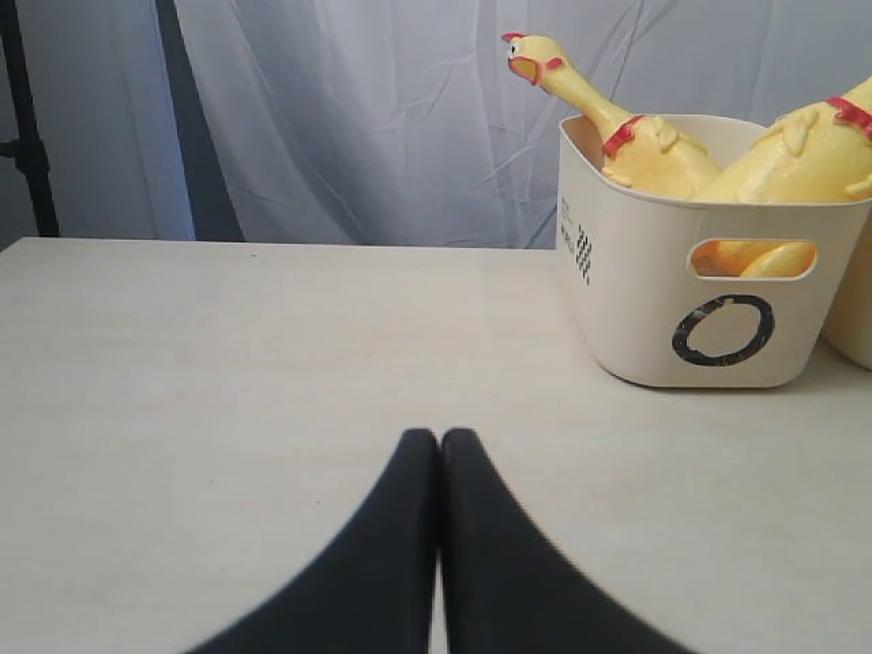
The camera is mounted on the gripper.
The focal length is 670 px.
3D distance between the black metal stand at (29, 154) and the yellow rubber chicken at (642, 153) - 64.7 cm.
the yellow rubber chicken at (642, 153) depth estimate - 56.3 cm.
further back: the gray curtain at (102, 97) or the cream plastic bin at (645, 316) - The gray curtain.
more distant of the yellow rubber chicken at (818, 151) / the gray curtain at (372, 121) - The gray curtain.
